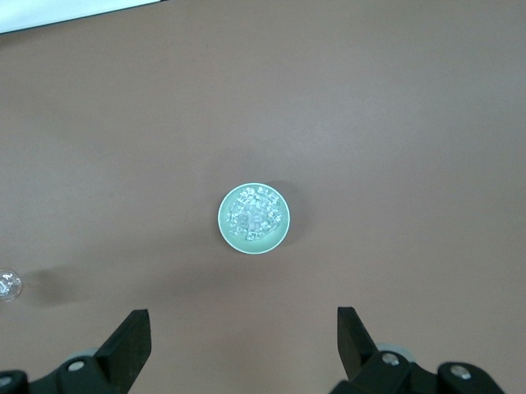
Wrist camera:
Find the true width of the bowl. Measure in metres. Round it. 0.14 m
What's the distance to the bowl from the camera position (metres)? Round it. 0.62 m
